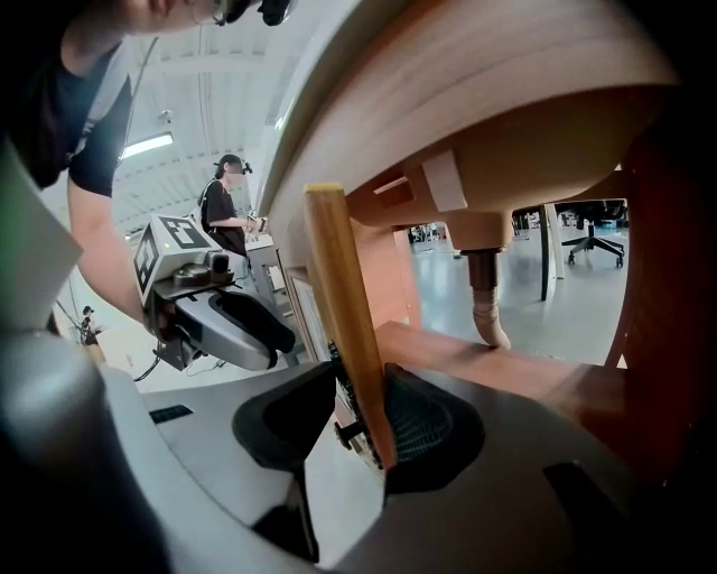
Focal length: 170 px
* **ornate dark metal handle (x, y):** not in the image
* **estimated depth of point (279, 147):** 5.0 inches
* **drain pipe pixel:** (484, 292)
